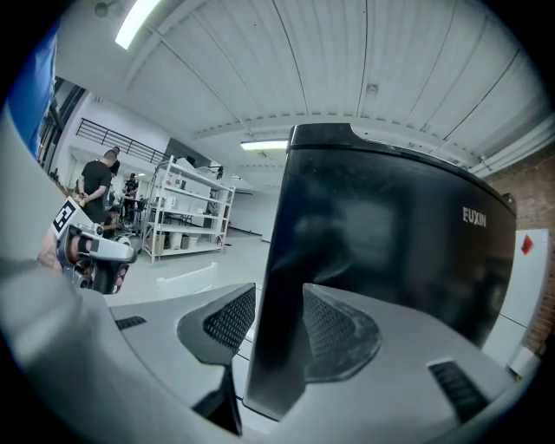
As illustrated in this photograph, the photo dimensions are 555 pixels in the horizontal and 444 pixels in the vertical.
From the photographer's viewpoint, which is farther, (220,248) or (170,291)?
(220,248)

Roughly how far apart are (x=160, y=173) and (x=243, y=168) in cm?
357.9

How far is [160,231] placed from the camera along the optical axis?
1.863 m

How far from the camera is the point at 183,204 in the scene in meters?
2.462

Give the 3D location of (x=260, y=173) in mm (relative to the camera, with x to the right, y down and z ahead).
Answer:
(-652, -1583, 4236)

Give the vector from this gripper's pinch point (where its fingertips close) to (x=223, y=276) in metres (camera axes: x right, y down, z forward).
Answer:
(-1.046, 0.976, 2.114)

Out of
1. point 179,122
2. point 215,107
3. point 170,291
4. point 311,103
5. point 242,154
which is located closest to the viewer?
point 170,291

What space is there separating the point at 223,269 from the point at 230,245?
1909mm

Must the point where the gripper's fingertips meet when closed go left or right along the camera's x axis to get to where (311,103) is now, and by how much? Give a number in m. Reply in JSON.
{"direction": "right", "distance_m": 0.449}

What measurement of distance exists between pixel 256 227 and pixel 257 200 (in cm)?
113.6

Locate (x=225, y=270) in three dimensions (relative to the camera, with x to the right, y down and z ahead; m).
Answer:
(-1.108, 1.011, 2.437)

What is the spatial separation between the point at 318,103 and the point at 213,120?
1.976 meters

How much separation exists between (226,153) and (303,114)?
2.518m

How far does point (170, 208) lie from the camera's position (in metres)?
2.079

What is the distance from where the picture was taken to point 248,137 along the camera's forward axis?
8.162ft

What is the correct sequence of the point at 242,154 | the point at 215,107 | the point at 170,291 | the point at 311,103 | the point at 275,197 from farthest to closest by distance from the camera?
the point at 275,197
the point at 242,154
the point at 215,107
the point at 311,103
the point at 170,291

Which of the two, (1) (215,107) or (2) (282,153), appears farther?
(2) (282,153)

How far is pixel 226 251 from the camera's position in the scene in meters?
3.699

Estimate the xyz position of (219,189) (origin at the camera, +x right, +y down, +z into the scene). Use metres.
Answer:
(-1.764, -0.923, 3.594)

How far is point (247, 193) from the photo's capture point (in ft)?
18.151

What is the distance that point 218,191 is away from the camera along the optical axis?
12.365 feet

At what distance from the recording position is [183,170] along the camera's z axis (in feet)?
6.883

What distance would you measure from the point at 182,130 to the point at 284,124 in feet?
7.715

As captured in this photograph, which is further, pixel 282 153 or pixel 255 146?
pixel 282 153

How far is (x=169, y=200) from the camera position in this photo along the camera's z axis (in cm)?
203.5

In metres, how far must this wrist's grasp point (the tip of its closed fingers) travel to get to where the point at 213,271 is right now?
0.742

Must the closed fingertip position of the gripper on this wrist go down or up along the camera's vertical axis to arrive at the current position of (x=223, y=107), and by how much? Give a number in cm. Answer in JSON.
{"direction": "up", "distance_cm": 196.8}
